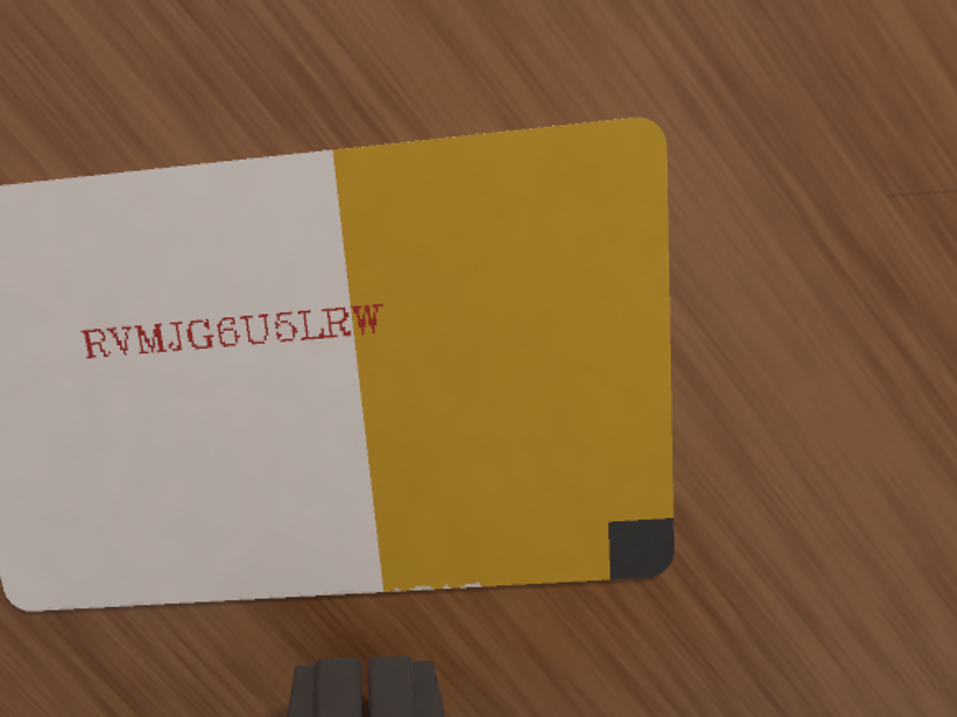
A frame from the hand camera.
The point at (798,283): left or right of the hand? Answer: Right.
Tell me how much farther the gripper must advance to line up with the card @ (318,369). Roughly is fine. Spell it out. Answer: Two centimetres.
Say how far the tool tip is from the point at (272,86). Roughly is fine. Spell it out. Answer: Eight centimetres.
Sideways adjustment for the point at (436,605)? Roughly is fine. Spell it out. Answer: Right by one centimetre.
